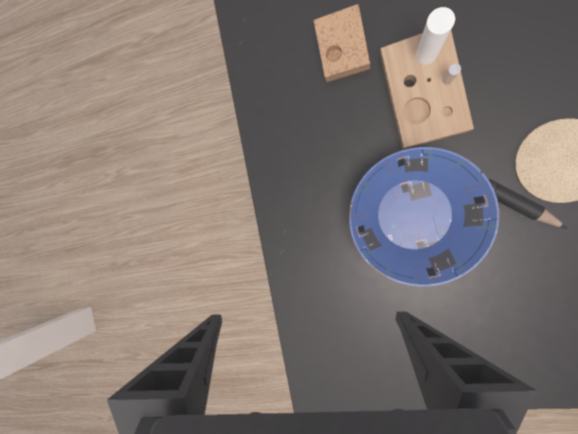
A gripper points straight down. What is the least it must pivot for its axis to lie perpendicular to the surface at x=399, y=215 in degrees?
Roughly 0 deg.
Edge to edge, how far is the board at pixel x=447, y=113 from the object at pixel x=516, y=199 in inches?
Roughly 2.3 inches.
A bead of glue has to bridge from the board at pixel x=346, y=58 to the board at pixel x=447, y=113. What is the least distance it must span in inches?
Roughly 0.6 inches.
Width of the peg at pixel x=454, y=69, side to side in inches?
Roughly 0.4 inches.
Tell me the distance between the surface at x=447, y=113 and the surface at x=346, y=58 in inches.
Roughly 5.3 inches.
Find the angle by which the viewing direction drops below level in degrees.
Roughly 75 deg.
